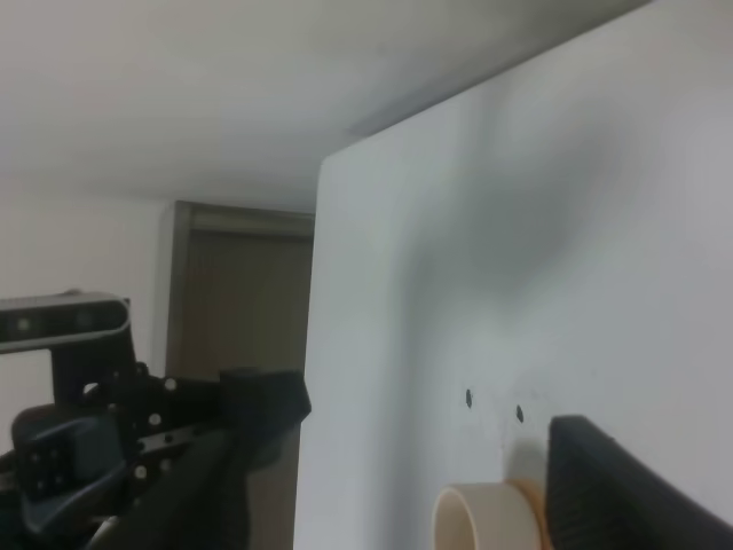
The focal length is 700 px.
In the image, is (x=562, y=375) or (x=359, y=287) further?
(x=359, y=287)

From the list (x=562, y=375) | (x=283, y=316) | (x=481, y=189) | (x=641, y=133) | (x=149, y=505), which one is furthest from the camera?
(x=283, y=316)

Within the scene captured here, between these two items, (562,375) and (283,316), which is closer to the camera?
(562,375)

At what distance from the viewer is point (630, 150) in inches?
12.51

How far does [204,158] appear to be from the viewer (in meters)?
0.83

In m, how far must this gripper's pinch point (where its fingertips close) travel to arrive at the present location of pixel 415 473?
0.41

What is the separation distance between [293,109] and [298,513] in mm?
455

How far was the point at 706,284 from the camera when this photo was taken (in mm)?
273

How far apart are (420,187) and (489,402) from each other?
0.19 meters

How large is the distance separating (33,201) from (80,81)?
0.52 m

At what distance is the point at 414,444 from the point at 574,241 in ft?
0.76

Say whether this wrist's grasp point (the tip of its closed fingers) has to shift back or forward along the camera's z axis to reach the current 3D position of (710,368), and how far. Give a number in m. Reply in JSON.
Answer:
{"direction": "forward", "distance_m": 0.149}

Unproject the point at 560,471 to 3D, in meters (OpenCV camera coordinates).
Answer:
(0.031, 0.031, 0.112)

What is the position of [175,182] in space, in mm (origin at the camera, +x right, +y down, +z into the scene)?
(-267, -130, 969)

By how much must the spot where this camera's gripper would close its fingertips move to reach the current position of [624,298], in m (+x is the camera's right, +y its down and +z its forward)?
(0.113, -0.020, 0.196)

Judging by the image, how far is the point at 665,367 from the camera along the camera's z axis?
0.954 feet

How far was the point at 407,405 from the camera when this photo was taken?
1.768 feet

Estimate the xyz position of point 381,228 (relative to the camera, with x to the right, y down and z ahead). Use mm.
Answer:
(12, -43, 617)

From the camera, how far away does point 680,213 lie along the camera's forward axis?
28.8cm

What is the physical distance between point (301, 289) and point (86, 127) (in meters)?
0.56

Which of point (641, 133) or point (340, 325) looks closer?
point (641, 133)

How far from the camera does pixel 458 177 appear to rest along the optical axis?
48.3 cm

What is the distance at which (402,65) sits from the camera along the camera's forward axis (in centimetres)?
53.4

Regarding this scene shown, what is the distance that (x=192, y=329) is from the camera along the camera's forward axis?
3.731 feet

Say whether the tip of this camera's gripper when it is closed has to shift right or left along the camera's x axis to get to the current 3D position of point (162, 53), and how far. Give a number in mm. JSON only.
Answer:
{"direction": "left", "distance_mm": 156}

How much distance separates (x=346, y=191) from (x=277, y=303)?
0.52 metres

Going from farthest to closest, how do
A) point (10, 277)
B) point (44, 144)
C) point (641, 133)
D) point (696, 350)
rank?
point (10, 277) → point (44, 144) → point (641, 133) → point (696, 350)
